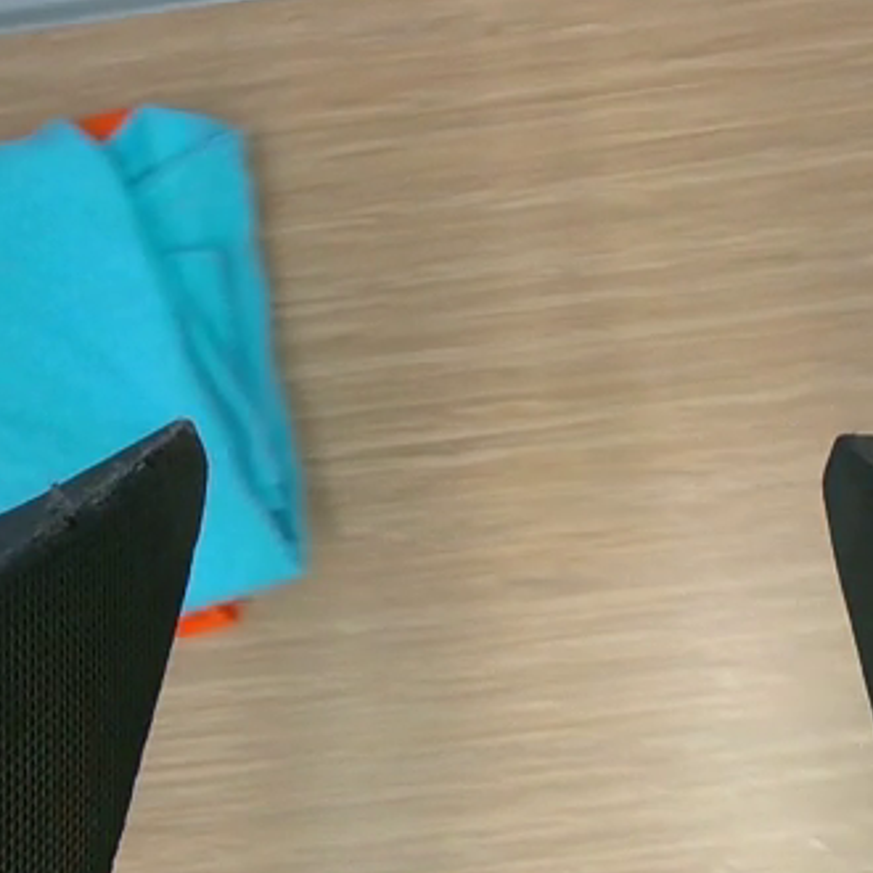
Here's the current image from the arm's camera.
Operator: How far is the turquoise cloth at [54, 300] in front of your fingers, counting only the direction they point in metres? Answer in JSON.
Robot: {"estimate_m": 0.198}
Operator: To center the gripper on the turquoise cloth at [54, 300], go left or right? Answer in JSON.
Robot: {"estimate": "left"}
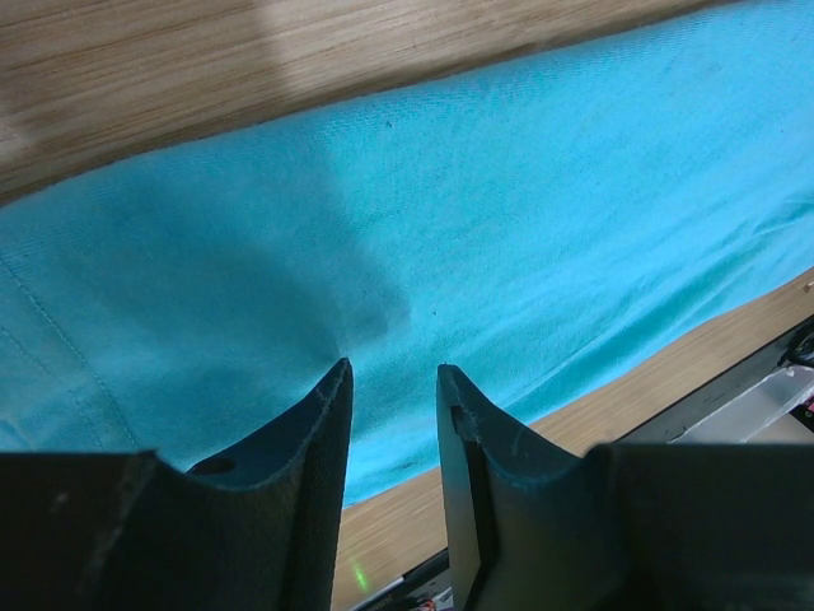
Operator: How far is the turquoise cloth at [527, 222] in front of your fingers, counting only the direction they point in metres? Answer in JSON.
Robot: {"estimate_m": 0.038}
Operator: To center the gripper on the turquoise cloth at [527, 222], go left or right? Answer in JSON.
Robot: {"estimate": "right"}
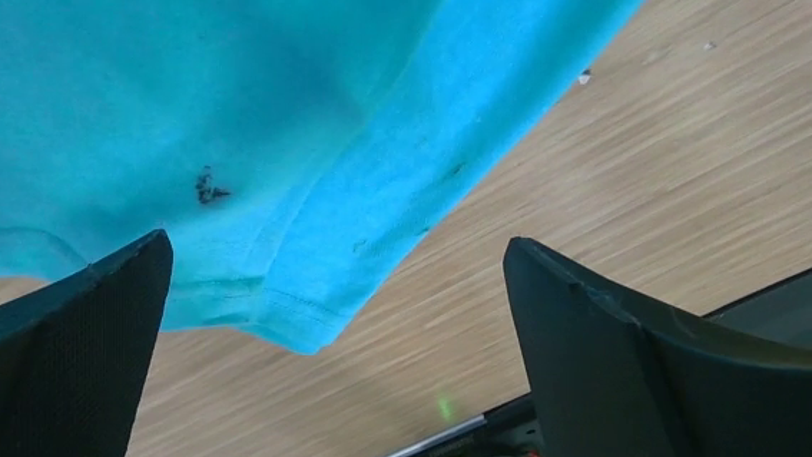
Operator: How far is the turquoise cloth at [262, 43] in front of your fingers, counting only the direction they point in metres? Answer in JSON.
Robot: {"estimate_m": 0.053}
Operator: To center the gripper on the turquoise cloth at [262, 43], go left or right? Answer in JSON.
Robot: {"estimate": "left"}
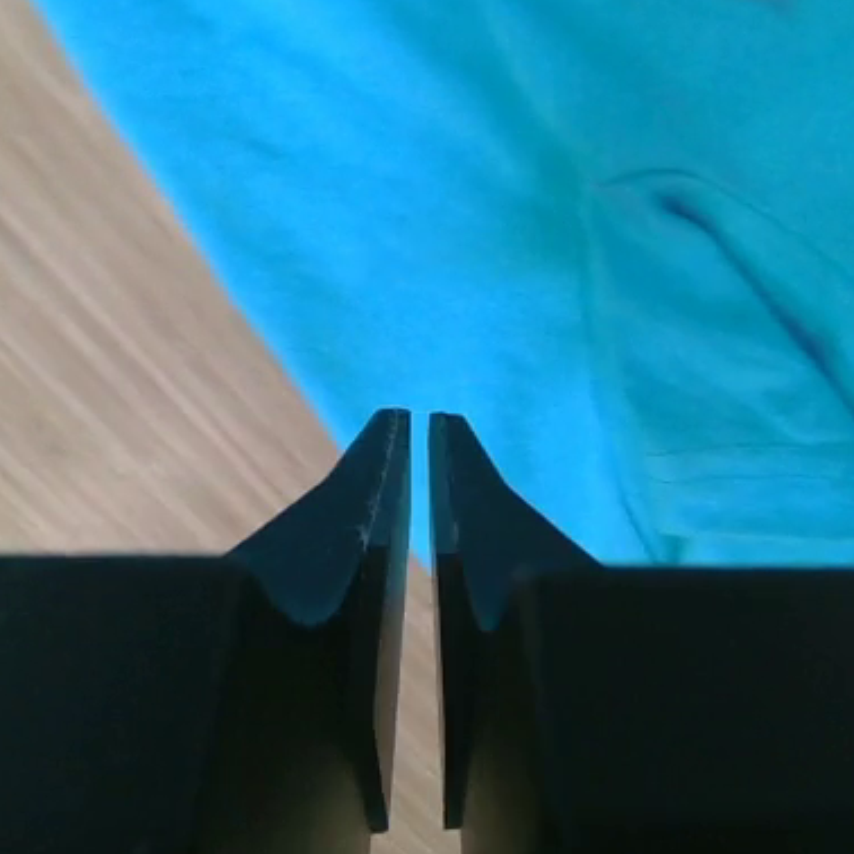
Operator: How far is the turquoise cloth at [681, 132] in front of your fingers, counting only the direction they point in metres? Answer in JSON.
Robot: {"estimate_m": 0.048}
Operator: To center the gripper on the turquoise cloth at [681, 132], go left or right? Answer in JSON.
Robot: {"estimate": "right"}
